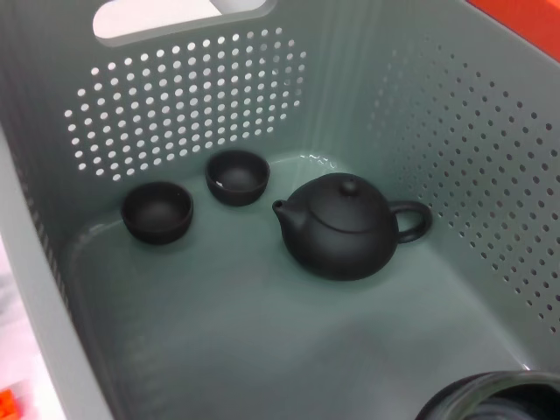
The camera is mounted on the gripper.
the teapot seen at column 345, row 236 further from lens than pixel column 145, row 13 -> Nope
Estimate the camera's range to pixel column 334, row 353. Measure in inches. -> 13.3 inches
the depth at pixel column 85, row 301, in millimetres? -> 344 millimetres
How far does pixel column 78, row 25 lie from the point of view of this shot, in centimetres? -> 27.6 centimetres
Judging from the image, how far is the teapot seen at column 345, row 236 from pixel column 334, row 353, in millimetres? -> 75 millimetres
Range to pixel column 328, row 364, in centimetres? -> 33.3 centimetres
